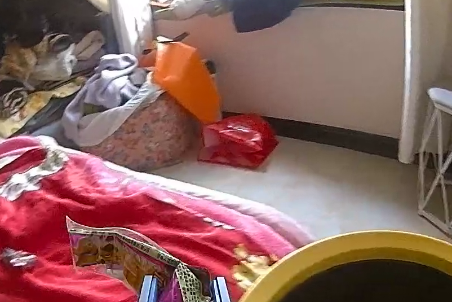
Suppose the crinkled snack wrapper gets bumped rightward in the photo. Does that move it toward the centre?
yes
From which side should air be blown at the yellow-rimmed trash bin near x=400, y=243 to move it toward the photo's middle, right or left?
right
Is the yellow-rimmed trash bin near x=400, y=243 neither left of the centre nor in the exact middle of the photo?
yes
